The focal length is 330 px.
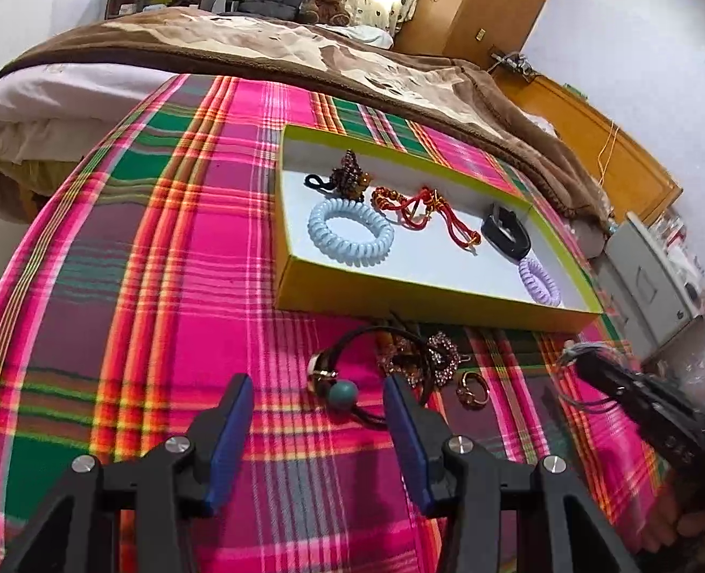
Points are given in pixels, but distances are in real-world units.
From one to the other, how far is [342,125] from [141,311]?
11.83 inches

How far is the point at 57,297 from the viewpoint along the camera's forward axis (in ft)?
0.351

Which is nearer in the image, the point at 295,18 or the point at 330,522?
the point at 330,522

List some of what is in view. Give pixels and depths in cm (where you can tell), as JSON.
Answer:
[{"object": "grey box", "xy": [656, 280]}, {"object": "brown blanket", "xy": [269, 43], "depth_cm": 78.1}, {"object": "beaded hair tie", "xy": [349, 175]}, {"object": "black wristband", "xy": [505, 237], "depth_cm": 27.5}, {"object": "grey-blue cord bracelet", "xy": [594, 407]}, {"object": "pale blue coil band", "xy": [350, 238]}]

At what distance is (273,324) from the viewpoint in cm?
15.0

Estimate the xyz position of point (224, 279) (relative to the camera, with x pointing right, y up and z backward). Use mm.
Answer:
(-62, 4, -154)

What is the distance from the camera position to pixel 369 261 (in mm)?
198

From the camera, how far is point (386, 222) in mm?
217

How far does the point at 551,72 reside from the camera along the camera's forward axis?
140.7cm

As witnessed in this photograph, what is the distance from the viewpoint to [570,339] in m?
0.249

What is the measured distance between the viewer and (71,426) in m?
0.081

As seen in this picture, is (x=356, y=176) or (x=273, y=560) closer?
(x=273, y=560)

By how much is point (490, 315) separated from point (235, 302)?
0.475 feet

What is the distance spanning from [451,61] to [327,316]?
6.786 ft

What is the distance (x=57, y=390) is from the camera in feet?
0.281

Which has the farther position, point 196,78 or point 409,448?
point 196,78

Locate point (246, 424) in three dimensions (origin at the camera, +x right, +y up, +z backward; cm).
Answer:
(-3.4, -4.6, -9.8)
